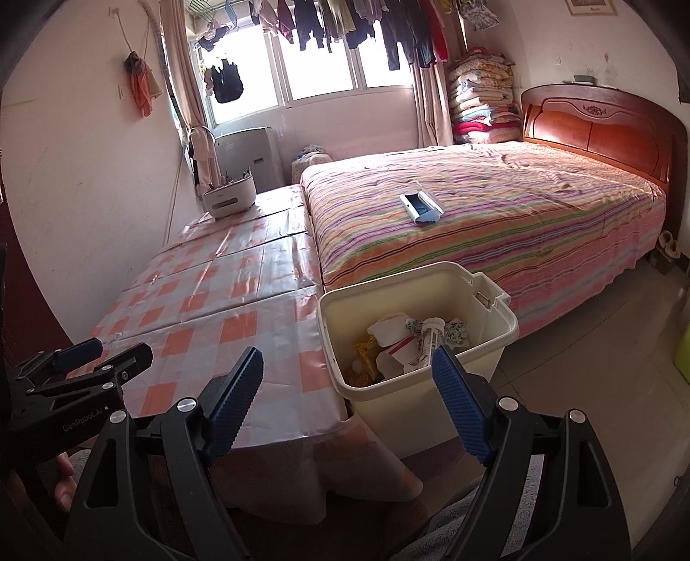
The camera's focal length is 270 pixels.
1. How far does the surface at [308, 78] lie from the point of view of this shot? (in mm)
About 2170 mm.
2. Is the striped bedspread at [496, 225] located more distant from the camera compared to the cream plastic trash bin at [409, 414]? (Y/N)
Y
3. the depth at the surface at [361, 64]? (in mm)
About 2131 mm.
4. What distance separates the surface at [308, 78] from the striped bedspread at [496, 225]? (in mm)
Looks like 2746 mm.
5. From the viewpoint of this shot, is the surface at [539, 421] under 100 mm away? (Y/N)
Y
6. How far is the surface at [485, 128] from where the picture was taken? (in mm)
Depth: 1932 mm.
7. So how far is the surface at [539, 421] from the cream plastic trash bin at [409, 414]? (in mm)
Somewhere around 247 mm.
